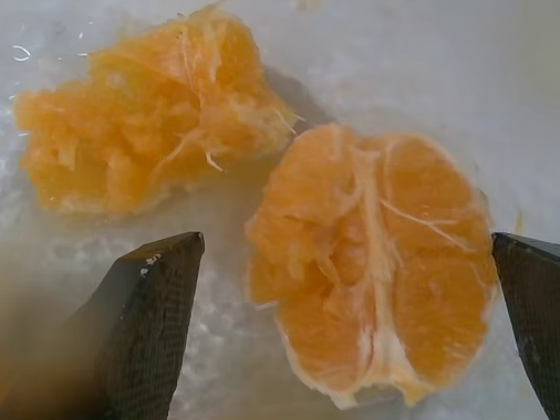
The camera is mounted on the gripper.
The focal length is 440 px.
1. From where this photo was taken, how far away is the surface at <408, 98> (millimetres)?
126 millimeters
2. Are the camera and the surface at <395, 203> separated by more than 200 millimeters?
no
3. What's the camera depth reading for the surface at <272, 100> (millimetres)?
114 millimeters
